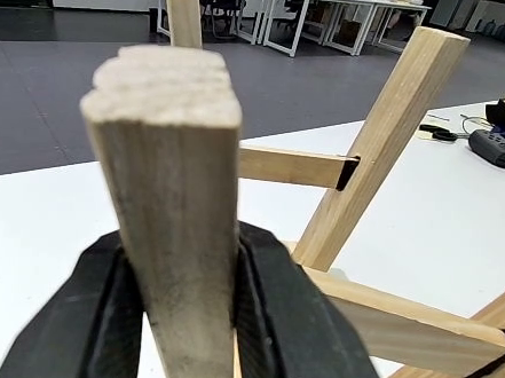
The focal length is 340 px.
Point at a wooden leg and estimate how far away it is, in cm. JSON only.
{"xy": [427, 62], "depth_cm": 19.4}
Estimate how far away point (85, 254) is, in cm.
7.4
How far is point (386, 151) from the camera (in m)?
0.22
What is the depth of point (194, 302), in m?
0.08
